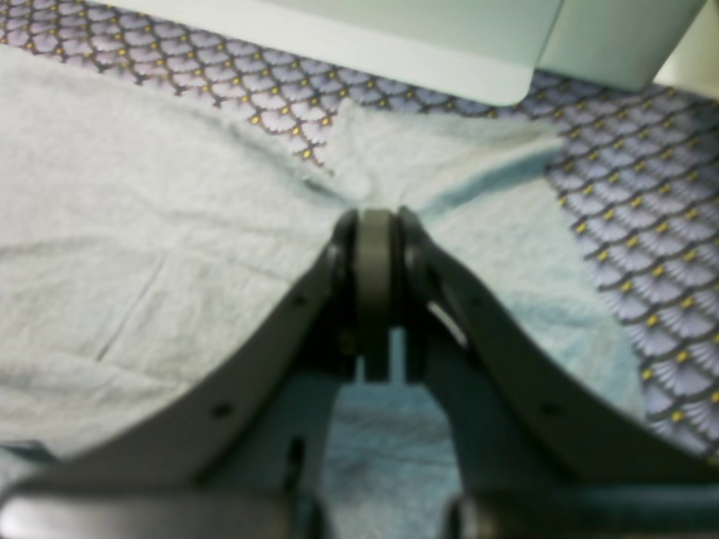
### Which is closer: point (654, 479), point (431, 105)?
point (654, 479)

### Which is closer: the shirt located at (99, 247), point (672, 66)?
the shirt located at (99, 247)

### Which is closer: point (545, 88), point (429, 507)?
point (429, 507)

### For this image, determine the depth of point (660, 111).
35.1 cm

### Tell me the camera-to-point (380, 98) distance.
36.8 cm

